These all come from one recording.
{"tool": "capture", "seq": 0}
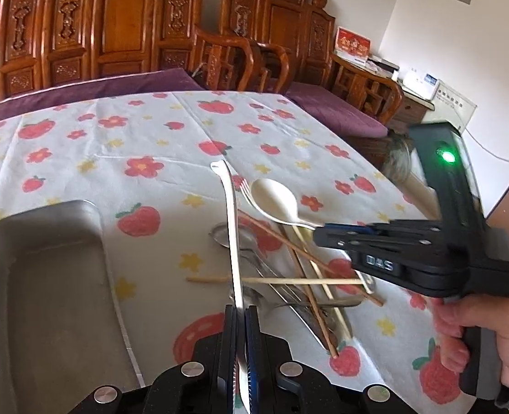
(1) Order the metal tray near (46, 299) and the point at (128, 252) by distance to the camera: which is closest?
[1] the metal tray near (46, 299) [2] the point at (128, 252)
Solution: 1
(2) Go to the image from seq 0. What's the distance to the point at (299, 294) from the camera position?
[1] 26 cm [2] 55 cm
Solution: 1
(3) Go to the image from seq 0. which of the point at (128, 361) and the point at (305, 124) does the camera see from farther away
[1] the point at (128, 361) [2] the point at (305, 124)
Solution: 2
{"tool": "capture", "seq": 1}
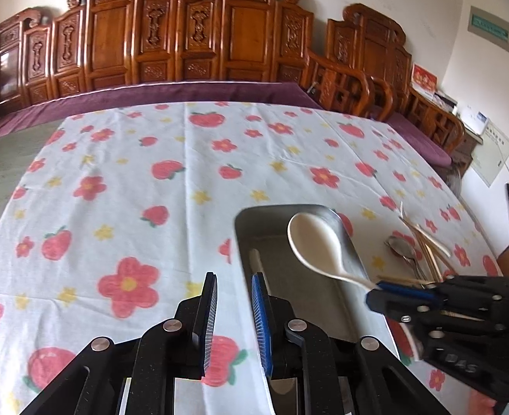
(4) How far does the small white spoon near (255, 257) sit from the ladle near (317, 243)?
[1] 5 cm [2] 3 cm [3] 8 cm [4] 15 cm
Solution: 3
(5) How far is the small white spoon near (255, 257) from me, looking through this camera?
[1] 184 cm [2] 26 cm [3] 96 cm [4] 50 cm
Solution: 2
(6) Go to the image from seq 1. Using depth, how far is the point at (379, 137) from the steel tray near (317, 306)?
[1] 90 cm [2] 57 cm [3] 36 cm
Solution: 2
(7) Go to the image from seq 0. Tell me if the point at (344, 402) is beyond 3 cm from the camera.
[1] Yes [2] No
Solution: 1
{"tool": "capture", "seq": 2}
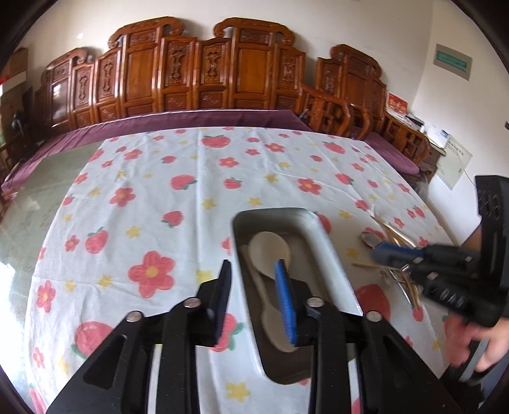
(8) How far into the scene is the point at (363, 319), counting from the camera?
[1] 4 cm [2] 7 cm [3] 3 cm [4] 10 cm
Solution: 2
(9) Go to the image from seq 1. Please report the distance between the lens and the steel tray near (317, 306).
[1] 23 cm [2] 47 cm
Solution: 1
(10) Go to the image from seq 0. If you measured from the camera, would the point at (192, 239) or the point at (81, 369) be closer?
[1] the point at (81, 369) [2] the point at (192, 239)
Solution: 1
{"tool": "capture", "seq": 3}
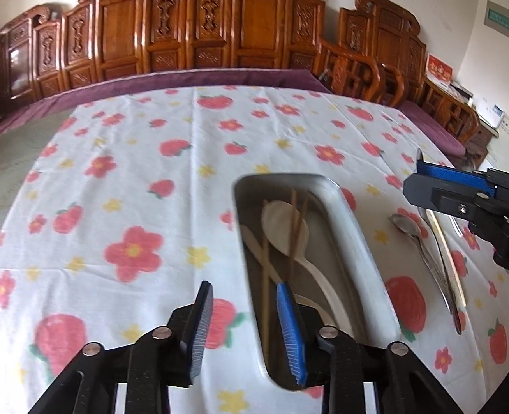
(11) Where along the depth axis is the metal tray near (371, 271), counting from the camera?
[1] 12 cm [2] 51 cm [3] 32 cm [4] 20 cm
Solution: 4
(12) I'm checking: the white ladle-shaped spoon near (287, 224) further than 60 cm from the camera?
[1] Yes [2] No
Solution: 2
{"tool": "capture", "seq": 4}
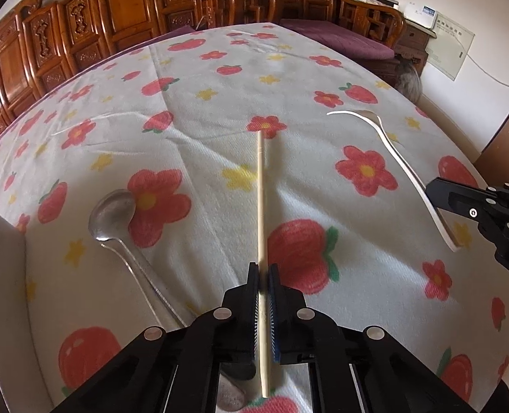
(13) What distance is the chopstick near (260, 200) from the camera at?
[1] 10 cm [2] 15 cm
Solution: 2
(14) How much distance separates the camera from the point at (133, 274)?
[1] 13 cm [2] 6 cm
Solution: 1
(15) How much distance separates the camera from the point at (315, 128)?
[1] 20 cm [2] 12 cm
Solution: 1
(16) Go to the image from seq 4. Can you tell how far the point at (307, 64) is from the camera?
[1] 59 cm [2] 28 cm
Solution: 2
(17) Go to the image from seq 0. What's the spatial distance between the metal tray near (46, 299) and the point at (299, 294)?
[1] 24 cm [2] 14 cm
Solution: 1
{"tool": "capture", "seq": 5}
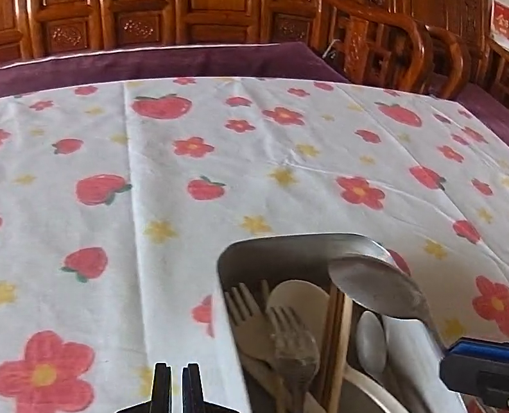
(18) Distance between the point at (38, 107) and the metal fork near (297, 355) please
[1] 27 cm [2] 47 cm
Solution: 2
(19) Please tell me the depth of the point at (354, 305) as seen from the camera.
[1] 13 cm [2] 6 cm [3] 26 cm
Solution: 3
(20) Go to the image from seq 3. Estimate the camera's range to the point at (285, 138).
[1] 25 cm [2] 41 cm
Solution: 2
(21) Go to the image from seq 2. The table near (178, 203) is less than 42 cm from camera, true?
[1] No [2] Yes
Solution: 2
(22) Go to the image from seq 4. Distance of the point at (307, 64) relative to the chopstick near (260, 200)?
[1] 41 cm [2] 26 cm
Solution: 2
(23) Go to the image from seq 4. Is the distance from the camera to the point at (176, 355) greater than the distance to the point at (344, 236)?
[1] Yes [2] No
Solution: 2
